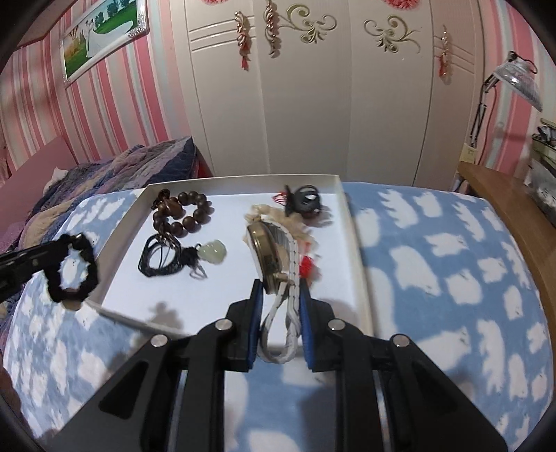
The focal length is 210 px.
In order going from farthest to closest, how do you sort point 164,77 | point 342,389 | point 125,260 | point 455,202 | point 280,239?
point 164,77
point 455,202
point 125,260
point 280,239
point 342,389

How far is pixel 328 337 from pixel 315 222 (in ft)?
0.723

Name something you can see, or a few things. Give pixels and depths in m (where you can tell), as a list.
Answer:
- black clip [304, 200]: 0.266 m
- wooden side table [514, 195]
- white strap [293, 260]: 0.113 m
- pale jade pendant [215, 252]: 0.248 m

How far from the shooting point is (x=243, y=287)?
222mm

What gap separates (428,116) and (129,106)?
2.237m

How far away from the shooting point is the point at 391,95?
73.4 cm

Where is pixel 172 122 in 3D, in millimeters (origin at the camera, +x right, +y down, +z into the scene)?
(-900, -901, 1484)

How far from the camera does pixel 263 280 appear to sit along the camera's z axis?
0.357 ft

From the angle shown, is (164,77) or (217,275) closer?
(217,275)

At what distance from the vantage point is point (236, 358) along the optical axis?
0.206 feet

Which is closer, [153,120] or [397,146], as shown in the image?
[397,146]

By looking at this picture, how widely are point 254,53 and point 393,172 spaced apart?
35.68 inches

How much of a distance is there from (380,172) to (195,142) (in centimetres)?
100.3

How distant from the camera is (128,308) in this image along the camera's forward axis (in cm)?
20.1

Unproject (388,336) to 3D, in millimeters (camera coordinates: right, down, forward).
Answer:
(107, 104, 169)

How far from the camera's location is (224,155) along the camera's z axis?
105.9 cm

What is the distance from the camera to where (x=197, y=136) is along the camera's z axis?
0.989 m

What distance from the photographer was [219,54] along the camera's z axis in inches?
27.02
